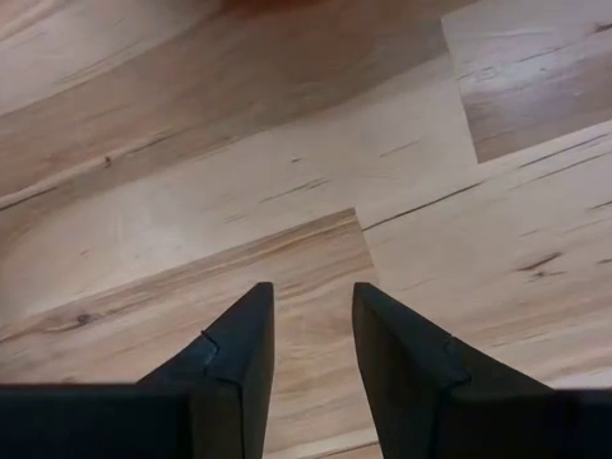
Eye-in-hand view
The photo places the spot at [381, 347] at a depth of 8.2 cm.
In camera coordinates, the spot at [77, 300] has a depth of 14.5 cm.
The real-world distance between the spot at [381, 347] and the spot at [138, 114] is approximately 10.1 cm.
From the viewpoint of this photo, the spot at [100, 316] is 14.7 cm away.
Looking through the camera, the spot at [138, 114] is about 12.8 cm away.
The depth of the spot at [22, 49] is 12.4 cm.
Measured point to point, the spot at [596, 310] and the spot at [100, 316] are 17.0 cm apart.
